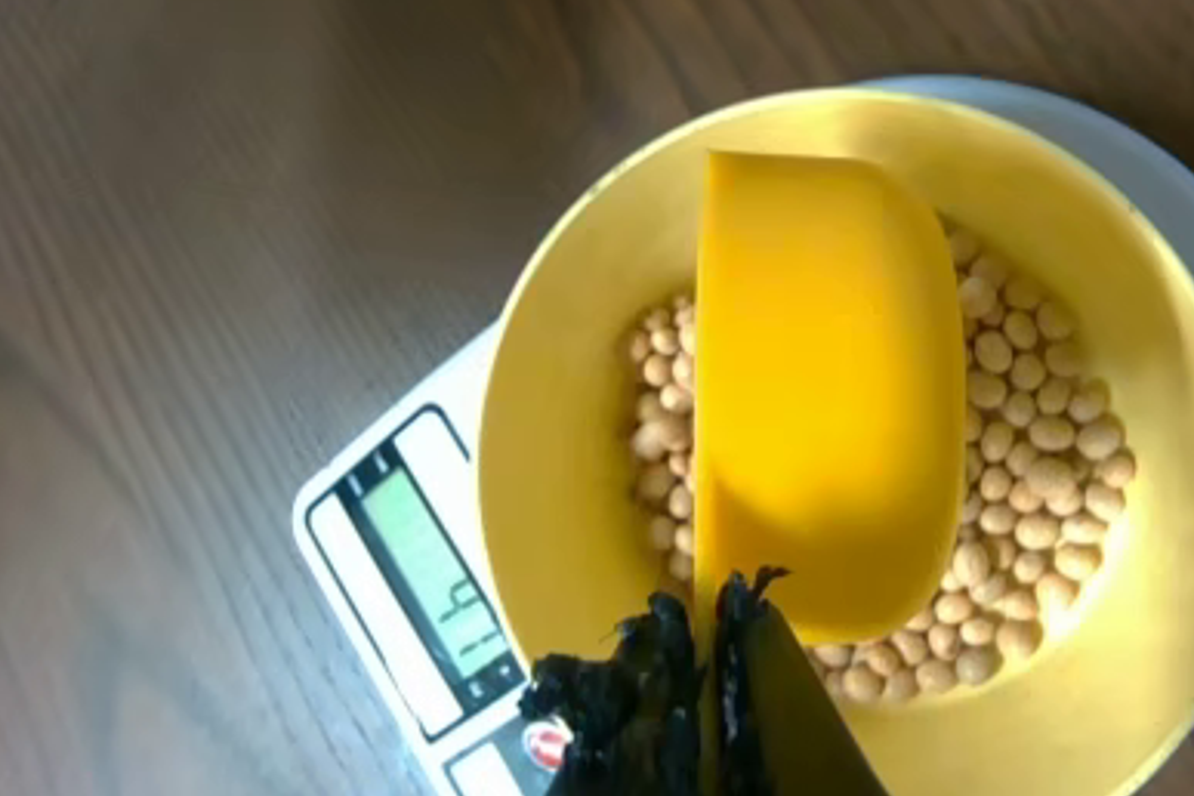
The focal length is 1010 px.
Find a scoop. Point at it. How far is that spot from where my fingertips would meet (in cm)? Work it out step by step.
Where the fingertips would meet: at (673, 702), depth ≈ 9.5 cm
Scoop: at (825, 387), depth ≈ 11.8 cm
Ahead = object depth - fingertip depth = 11.8 - 9.5 = 2.3 cm
Right of the fingertips ≈ 1.8 cm
Down from the fingertips ≈ -2.9 cm
Distance = √(ahead² + right² + down²) = √(2.3² + 1.8² + (-2.9)²) = 4.1 cm
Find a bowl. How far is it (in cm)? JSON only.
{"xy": [566, 371], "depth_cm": 18.2}
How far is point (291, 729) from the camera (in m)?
0.28
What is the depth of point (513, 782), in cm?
23.8
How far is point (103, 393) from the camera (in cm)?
30.1
